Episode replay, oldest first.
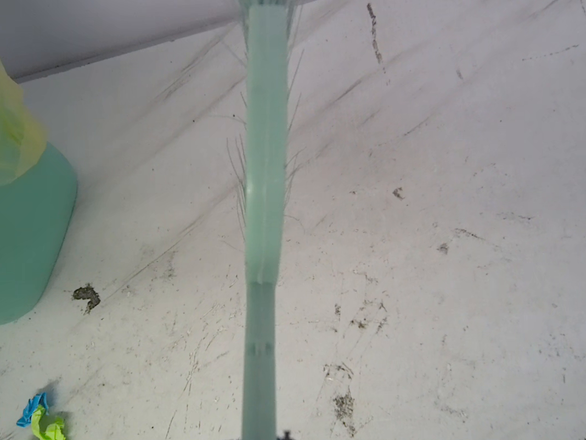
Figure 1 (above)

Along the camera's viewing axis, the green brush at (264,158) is 9.3 centimeters out.
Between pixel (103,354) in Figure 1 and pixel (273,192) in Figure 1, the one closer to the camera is pixel (273,192) in Figure 1.
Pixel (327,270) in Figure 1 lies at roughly 31.4 centimeters from the camera.
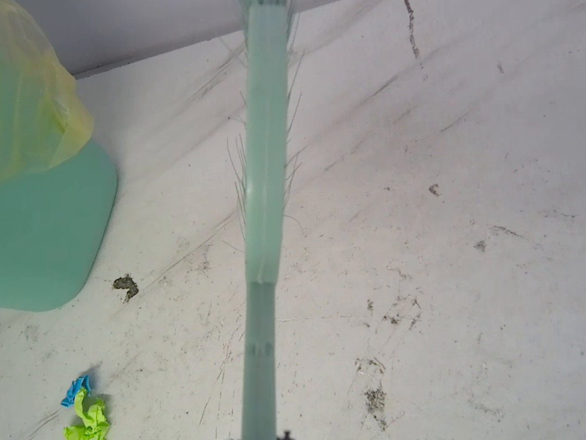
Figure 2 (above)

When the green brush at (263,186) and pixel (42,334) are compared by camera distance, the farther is pixel (42,334).
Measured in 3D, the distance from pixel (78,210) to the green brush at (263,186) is 31.7 centimeters.
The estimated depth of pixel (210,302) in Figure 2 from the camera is 33.5 centimeters.
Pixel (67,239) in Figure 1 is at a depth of 36.2 centimeters.
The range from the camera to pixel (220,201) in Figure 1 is 35.1 centimeters.
